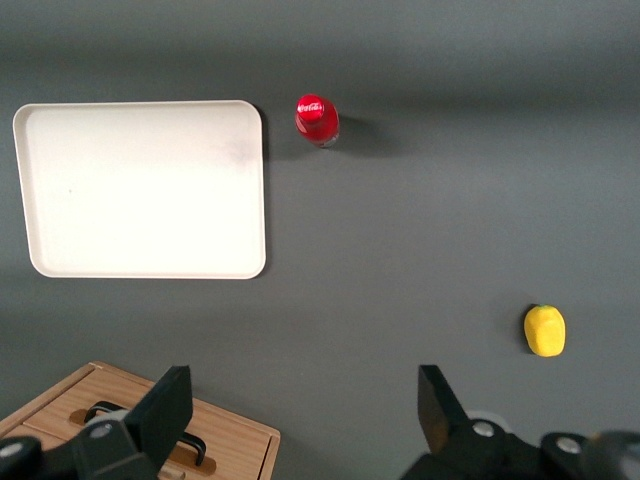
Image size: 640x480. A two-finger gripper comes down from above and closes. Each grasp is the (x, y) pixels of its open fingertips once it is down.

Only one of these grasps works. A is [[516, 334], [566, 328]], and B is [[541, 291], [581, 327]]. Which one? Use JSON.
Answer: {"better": "A", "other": "slips"}

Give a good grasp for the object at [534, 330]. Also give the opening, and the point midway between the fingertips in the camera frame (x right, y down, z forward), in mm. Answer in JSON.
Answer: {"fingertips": [[529, 351], [552, 301]], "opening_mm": 84, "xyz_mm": [332, 133, 588]}

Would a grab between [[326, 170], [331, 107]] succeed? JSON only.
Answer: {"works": false, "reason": "slips"}

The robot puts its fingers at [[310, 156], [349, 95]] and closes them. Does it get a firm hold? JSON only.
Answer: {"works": false, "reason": "slips"}

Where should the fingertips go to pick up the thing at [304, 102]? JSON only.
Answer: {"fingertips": [[291, 130], [336, 110]]}

